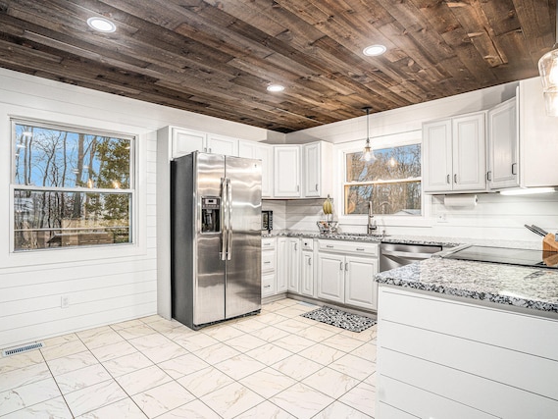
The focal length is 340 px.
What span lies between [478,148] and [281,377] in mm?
2855

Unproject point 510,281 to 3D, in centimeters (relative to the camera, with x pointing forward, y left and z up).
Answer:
(157, -107, -33)

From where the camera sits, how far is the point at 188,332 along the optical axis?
3.49 metres

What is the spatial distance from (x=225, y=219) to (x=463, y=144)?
262 centimetres

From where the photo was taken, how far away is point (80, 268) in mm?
3462

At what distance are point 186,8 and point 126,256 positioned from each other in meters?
2.72

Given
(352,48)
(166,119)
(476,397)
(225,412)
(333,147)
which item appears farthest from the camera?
(333,147)

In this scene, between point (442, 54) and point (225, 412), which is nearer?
point (225, 412)

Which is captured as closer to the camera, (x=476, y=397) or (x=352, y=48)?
(x=476, y=397)

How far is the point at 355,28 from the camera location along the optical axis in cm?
239

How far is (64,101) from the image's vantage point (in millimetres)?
3357

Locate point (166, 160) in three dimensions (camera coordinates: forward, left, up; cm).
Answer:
(388, 131, 57)

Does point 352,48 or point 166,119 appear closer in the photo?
point 352,48

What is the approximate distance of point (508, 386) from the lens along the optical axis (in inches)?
51.8

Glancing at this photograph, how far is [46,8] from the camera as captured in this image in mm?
2101

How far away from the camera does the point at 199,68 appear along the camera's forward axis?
302cm

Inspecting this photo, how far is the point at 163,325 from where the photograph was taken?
368cm

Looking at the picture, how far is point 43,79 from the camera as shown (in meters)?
3.23

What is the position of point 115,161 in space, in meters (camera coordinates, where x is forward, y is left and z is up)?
(3.81, 1.88, 0.55)

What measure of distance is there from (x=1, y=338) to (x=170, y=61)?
2.90 metres

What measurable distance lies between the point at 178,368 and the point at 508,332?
2333 millimetres

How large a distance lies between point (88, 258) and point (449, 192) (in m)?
3.91

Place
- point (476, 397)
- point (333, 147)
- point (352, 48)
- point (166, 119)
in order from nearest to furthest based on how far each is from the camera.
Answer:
point (476, 397)
point (352, 48)
point (166, 119)
point (333, 147)
